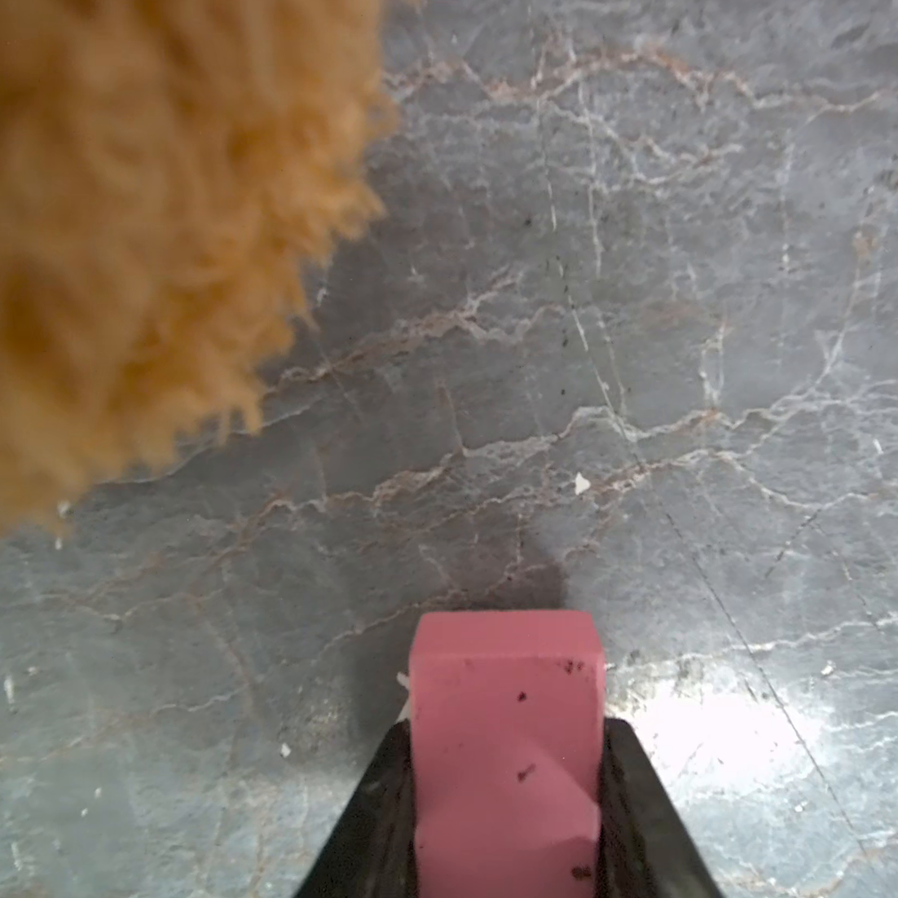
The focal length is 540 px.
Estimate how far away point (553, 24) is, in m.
0.083
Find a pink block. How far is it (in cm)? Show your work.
Pixel: (504, 671)
Opposite edges: (415, 788), (596, 788)
Size in the image = 596 - 415 = 181 px
Actual size: about 2.7 cm
Distance from the camera = focal length * actual size / size in the image = 540 * 2.7 / 181 = 8.1 cm
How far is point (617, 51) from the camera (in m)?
0.084
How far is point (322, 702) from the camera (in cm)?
9.7
